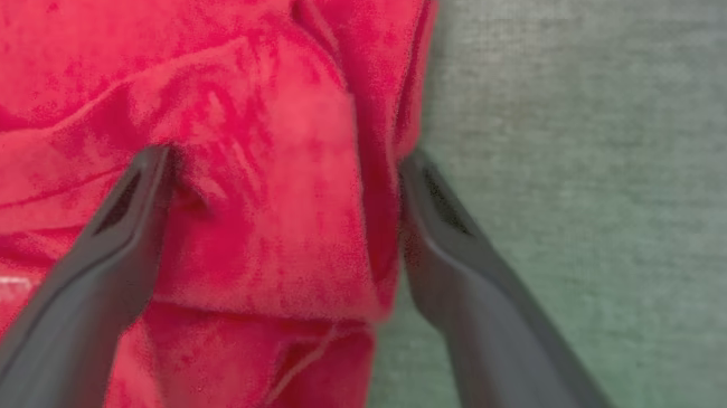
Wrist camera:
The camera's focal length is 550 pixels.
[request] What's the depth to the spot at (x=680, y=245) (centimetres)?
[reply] 9.6 centimetres
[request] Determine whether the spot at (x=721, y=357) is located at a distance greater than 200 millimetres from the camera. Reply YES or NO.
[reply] NO
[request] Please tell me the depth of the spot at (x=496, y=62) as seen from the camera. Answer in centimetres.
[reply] 9.4 centimetres
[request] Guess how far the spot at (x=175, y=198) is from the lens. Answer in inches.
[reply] 4.0 inches
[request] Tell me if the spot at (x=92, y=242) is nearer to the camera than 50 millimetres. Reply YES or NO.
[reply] NO
